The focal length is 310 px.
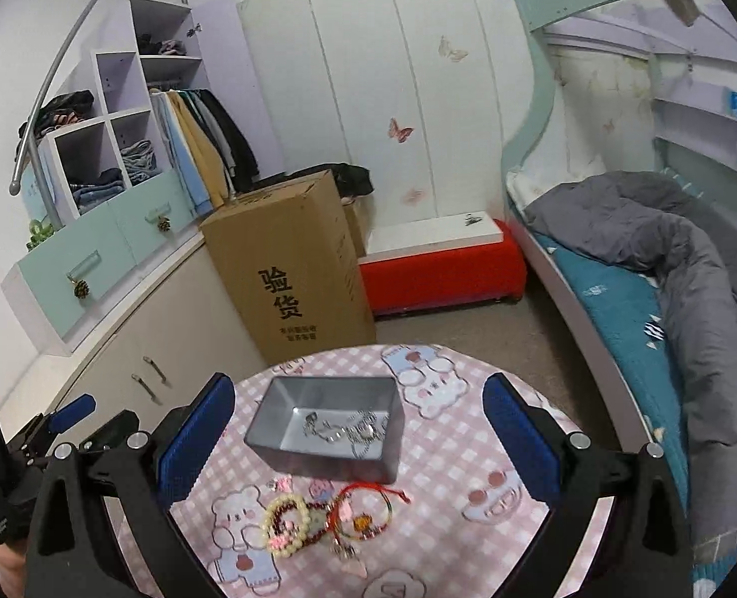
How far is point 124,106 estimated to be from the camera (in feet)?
2.457

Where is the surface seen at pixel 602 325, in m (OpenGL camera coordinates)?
(0.650, -0.077, -0.677)

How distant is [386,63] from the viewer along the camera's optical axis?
1.134 meters

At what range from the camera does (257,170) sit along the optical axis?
1336mm

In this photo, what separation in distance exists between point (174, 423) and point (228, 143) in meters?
1.443

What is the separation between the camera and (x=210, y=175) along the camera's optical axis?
1.032m

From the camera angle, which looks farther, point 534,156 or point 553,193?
point 534,156

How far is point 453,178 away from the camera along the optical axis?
56.85 inches

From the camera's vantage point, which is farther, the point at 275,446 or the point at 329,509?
the point at 275,446

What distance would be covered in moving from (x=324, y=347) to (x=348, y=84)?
3.974 feet

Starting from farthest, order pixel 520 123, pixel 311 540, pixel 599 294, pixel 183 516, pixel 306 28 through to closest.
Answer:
pixel 520 123 > pixel 306 28 > pixel 599 294 > pixel 183 516 > pixel 311 540

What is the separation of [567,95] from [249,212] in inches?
62.85

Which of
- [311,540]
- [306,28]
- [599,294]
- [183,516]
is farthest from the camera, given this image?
[306,28]

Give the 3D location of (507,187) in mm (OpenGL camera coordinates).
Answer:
(700, 549, -1361)

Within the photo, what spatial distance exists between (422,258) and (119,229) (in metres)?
1.180

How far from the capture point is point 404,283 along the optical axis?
1.404m

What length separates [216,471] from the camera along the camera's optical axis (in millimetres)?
307

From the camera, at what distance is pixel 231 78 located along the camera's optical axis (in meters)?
1.115

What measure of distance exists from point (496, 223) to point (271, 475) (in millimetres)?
1509

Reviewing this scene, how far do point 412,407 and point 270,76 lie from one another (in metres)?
1.575

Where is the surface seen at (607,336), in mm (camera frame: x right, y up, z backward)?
(643, -105, -642)

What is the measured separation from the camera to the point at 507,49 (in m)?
1.004
